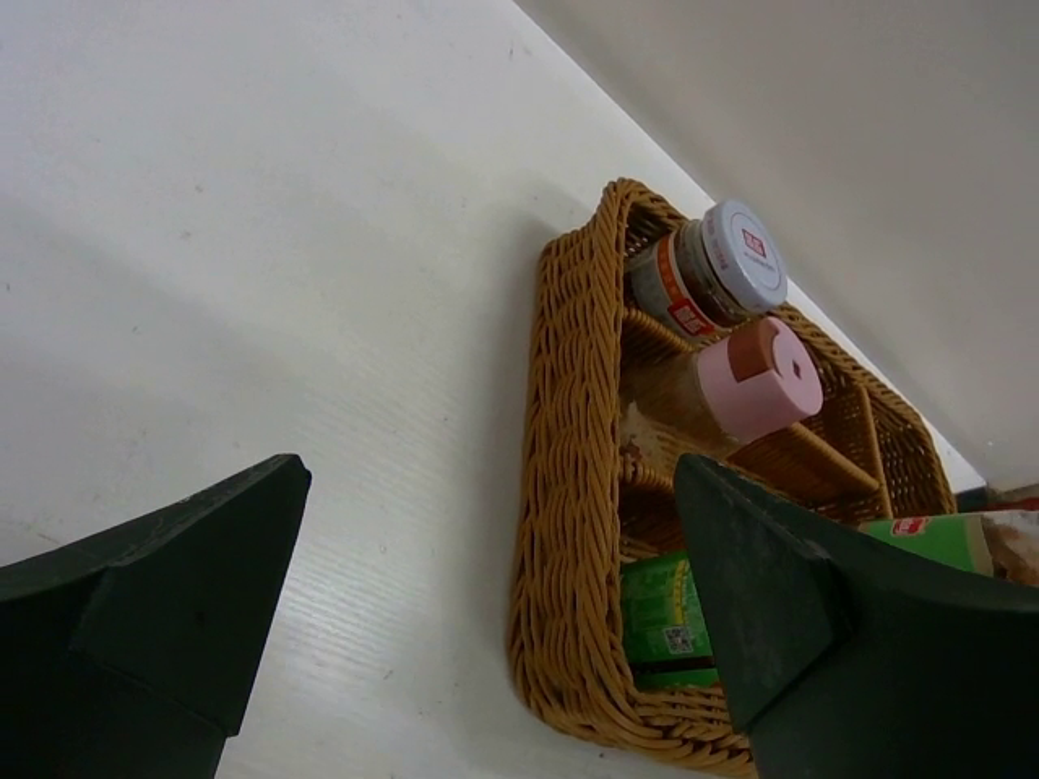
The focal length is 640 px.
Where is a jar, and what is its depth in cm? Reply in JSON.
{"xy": [731, 393], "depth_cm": 26.7}
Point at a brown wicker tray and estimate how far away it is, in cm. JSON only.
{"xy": [861, 461], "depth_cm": 44.7}
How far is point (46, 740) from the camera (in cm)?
6.9
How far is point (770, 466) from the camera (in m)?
0.42
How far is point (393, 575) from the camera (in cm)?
24.5
